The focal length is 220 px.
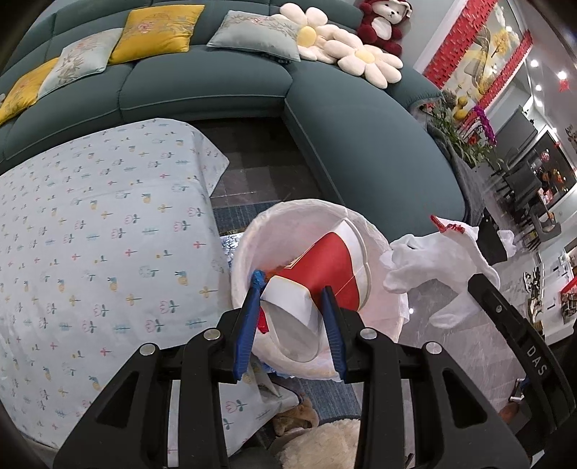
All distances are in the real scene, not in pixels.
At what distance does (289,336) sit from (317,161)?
24.53 inches

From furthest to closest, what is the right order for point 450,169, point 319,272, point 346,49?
point 346,49
point 450,169
point 319,272

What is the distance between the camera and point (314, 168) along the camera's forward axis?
0.748 meters

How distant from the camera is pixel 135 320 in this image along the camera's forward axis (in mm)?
195

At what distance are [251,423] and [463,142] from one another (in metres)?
2.120

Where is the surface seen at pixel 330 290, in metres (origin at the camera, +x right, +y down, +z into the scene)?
(0.021, 0.029, 0.110)

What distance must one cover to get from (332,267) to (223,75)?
0.848 m

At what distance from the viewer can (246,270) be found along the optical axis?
0.813ft

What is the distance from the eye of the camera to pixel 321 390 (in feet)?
1.907

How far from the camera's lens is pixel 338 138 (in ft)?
1.970

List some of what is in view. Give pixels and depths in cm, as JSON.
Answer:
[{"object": "white bag", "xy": [375, 231], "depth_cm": 33.2}, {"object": "red-and-white paper cup", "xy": [328, 263], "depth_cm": 13.2}]

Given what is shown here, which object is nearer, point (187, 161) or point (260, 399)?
point (260, 399)

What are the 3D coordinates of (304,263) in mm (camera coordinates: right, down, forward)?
(9, 17, 129)

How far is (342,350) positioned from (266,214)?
22.6cm

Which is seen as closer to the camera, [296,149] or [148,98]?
[148,98]

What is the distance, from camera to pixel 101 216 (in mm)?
235

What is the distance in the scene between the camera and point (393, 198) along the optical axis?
52.2cm

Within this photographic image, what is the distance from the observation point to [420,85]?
3.130 ft
